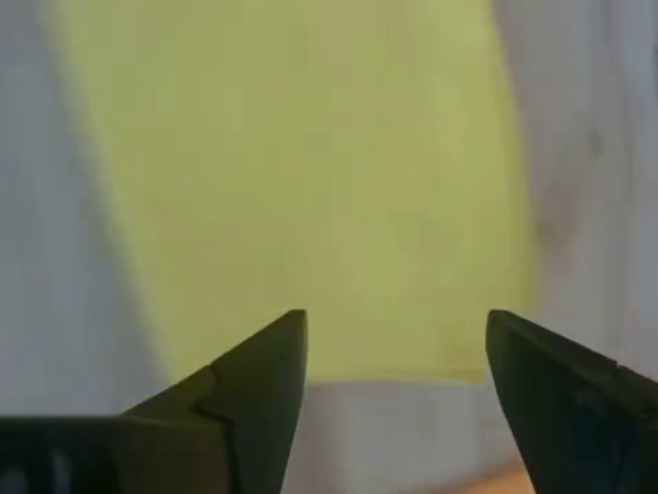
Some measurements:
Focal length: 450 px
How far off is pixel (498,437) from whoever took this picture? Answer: 221 millimetres
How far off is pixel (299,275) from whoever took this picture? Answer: 213 millimetres
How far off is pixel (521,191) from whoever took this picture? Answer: 207 millimetres
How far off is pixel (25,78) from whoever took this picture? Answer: 205 millimetres
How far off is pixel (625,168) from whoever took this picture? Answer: 204 millimetres
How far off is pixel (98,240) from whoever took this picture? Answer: 213 millimetres
